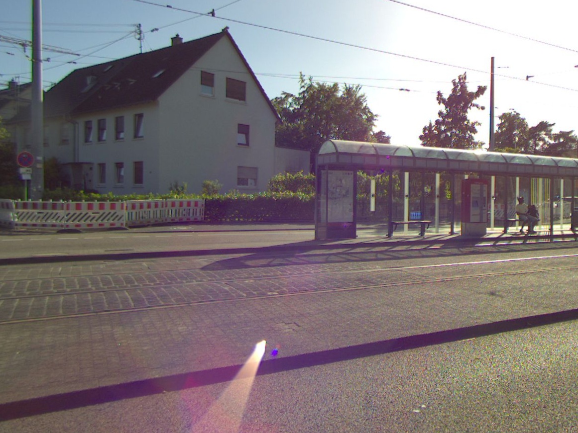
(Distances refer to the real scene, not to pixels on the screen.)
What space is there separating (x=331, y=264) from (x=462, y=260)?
3030 mm

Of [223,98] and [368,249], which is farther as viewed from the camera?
[223,98]

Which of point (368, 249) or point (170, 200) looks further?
point (170, 200)

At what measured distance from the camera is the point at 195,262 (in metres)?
10.6

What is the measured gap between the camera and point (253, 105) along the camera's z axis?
3437cm

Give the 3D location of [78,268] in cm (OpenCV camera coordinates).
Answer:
(-387, 92, 993)

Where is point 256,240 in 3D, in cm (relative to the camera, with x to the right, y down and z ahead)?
(-86, 63, 1380)

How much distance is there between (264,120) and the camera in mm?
35315

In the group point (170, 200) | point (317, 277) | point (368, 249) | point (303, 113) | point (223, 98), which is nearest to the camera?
point (317, 277)

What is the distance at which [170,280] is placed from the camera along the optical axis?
8.45 metres

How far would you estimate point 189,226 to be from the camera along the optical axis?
20.0m

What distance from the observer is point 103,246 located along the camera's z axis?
12.5 m

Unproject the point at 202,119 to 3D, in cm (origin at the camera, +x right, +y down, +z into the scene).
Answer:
(-524, -584, 3142)

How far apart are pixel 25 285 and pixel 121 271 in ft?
5.43

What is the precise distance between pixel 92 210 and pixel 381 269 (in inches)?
668

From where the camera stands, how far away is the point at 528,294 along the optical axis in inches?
261

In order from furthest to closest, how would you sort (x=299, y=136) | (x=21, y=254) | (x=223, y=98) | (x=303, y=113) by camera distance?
(x=303, y=113) > (x=299, y=136) > (x=223, y=98) > (x=21, y=254)

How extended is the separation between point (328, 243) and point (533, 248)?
5.64 m

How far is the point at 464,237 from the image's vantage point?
50.6 ft

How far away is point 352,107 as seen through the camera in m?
55.6

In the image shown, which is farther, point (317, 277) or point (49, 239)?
point (49, 239)

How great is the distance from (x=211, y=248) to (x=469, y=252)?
21.0 feet

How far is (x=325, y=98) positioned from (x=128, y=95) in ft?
95.3
